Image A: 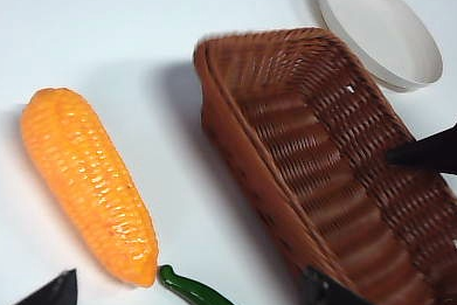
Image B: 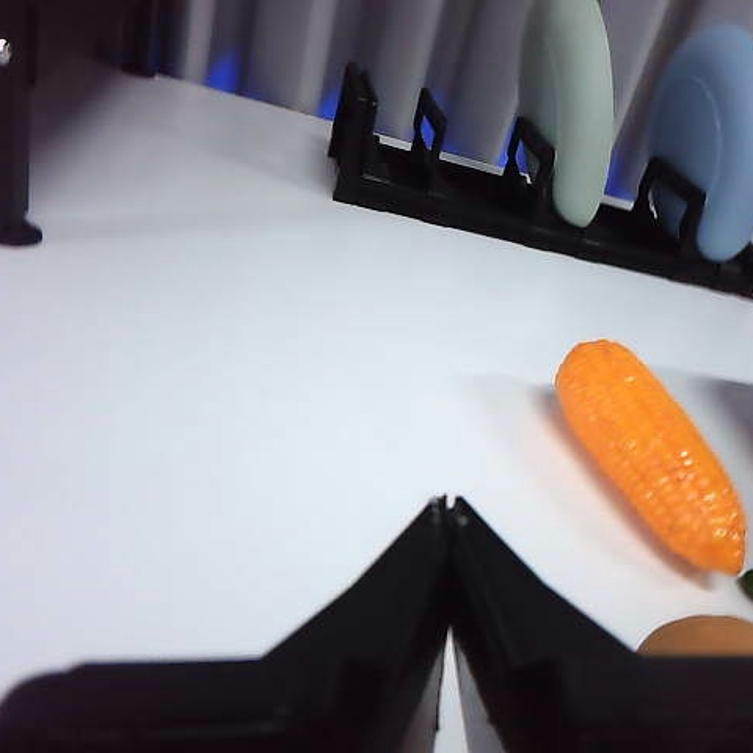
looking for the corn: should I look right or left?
right
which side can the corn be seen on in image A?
left
